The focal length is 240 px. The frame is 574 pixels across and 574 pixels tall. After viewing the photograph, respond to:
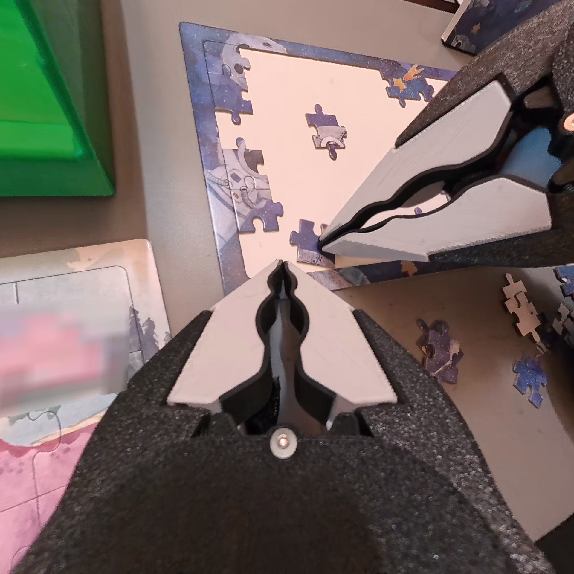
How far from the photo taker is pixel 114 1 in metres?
0.167

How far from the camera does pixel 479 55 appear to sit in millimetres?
98

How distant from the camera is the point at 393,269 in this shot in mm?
180

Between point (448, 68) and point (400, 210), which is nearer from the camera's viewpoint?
point (400, 210)

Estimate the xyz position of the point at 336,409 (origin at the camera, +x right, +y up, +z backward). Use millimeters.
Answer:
(14, -34, -68)

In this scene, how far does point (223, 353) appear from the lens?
7.7cm

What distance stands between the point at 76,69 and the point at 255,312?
113 millimetres

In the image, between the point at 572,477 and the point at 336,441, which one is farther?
the point at 572,477

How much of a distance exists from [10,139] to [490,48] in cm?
18.3

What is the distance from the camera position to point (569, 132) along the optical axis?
8.2cm

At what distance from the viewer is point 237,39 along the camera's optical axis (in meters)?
0.190

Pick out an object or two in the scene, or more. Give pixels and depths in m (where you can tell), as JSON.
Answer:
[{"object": "green bin", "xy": [46, 108], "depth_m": 0.135}, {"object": "pink assembled puzzle", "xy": [77, 326]}, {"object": "blue space puzzle tray", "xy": [198, 130], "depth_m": 0.162}, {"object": "puzzle box", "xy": [484, 24], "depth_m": 0.259}]

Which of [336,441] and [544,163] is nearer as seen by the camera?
[336,441]

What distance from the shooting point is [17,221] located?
0.399 ft

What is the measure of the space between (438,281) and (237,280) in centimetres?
15.5

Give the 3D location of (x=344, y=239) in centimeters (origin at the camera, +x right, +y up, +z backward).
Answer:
(3.4, 2.8, -14.0)

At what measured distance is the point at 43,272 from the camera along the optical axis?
0.119 m

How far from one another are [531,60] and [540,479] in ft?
0.824
